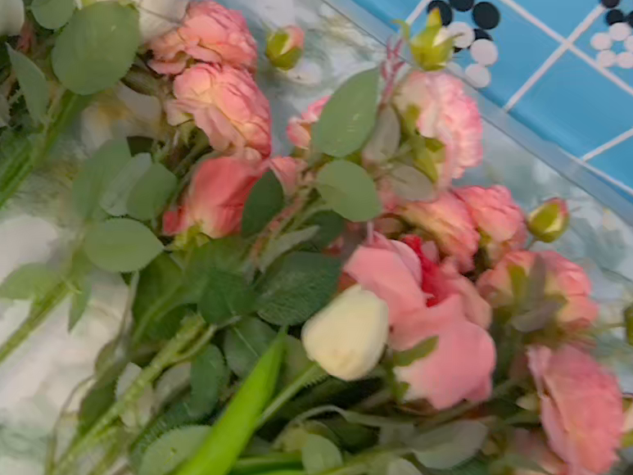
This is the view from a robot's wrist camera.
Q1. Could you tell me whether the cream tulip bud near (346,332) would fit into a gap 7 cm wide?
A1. Yes.

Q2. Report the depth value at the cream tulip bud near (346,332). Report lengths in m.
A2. 0.272

